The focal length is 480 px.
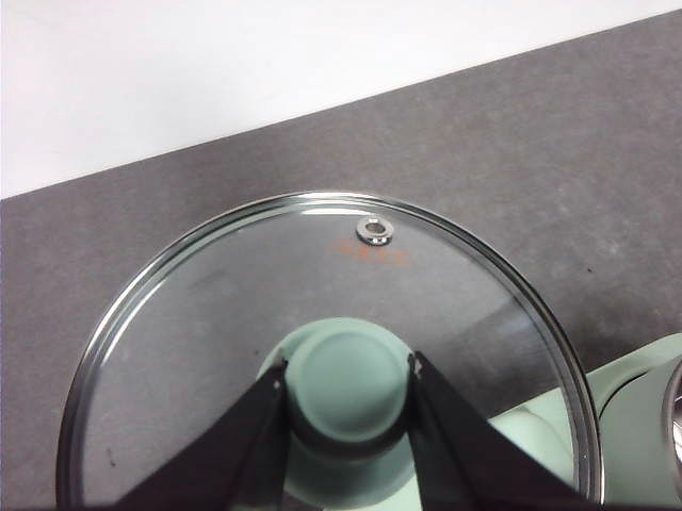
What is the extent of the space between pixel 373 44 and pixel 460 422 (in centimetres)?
48.9

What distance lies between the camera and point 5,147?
1.412ft

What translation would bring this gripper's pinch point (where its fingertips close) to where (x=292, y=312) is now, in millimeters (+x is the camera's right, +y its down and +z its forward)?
(-23, -8, 62)

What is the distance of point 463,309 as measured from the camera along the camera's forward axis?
0.183 meters

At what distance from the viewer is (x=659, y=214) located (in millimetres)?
512

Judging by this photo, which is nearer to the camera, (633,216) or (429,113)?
(633,216)

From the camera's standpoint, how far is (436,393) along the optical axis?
0.319 feet

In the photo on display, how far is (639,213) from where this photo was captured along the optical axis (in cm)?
51.1

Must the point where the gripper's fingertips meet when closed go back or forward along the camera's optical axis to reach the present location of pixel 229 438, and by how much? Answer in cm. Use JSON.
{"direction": "back", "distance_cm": 4.0}

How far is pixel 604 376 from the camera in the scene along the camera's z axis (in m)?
0.379

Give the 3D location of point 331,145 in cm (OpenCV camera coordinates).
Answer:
(-1.9, -12.2, 53.4)

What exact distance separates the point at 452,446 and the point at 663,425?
258 millimetres

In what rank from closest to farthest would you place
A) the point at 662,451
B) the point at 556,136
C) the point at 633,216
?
the point at 662,451 < the point at 633,216 < the point at 556,136

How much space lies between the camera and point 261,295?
18.0 cm

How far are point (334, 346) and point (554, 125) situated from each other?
0.545 metres

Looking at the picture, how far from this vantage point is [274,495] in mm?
104

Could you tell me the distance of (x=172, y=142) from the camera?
0.507m

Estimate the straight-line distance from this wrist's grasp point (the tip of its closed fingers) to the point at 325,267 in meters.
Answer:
0.065

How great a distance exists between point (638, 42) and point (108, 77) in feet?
2.124

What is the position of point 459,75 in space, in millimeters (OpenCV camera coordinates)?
(136, -223, 598)

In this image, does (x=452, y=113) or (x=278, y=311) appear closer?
(x=278, y=311)

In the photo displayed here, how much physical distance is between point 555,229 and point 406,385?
44.2 centimetres

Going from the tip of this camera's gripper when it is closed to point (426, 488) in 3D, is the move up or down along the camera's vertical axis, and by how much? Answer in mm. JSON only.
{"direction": "down", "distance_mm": 19}

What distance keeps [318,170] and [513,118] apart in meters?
0.241

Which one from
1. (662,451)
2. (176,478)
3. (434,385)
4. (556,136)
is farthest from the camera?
(556,136)

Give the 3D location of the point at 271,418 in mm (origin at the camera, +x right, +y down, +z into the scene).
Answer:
(-15, 32, 94)

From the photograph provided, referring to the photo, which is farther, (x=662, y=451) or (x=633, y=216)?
(x=633, y=216)
